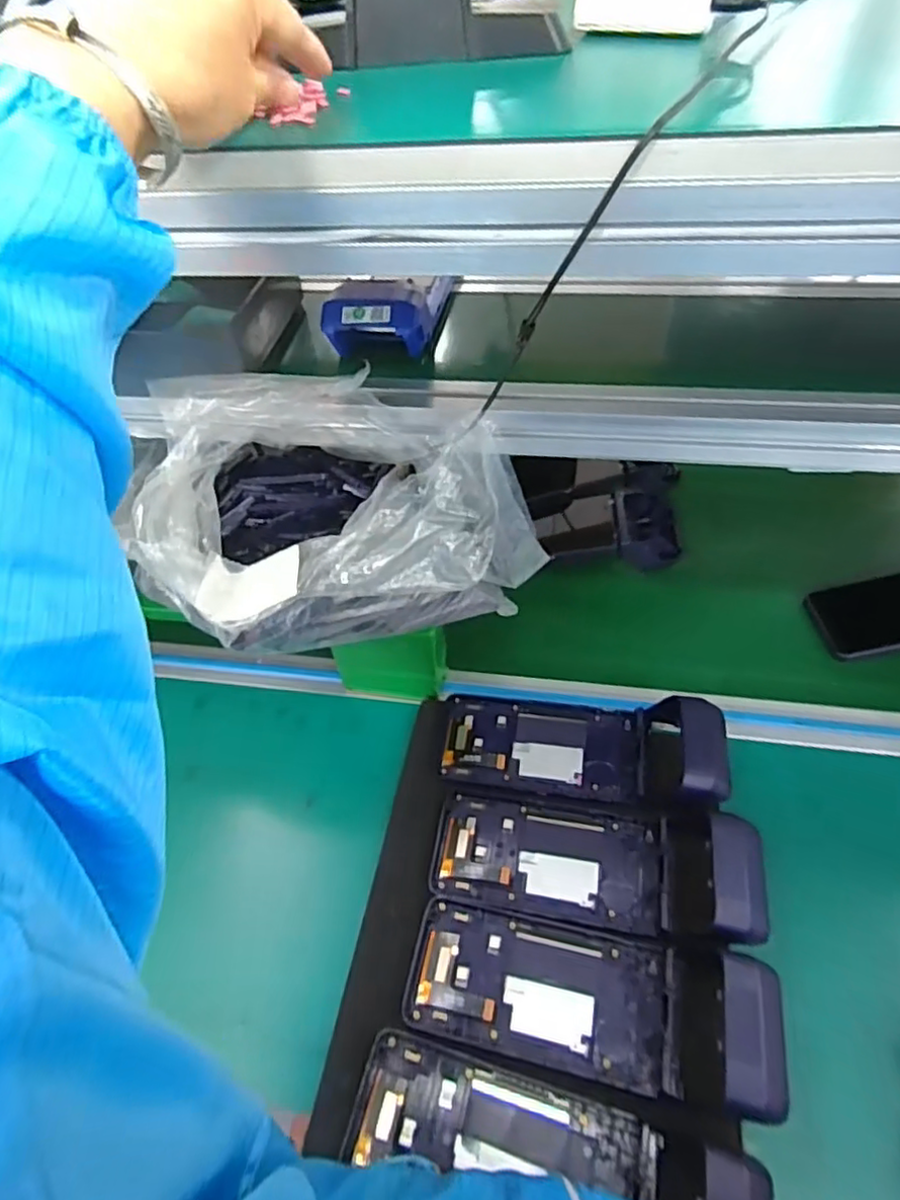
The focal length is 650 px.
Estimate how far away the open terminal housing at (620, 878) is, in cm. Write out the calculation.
Edges: (433, 857), (766, 882)
Real size: about 23.8 cm
Size in the image = sqrt((766 - 433)^2 + (882 - 857)^2) = 334 px
Depth = focal length * real size / size in the image = 650 * 23.8 / 334 = 46.3 cm
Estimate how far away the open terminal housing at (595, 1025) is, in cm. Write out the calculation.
Edges: (412, 963), (785, 1045)
Real size: about 23.8 cm
Size in the image = sqrt((785 - 412)^2 + (1045 - 963)^2) = 382 px
Depth = focal length * real size / size in the image = 650 * 23.8 / 382 = 40.5 cm
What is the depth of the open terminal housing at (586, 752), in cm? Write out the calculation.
Edges: (440, 756), (729, 756)
Real size: about 22.8 cm
Size in the image = 729 - 440 = 289 px
Depth = focal length * real size / size in the image = 650 * 22.8 / 289 = 51.3 cm
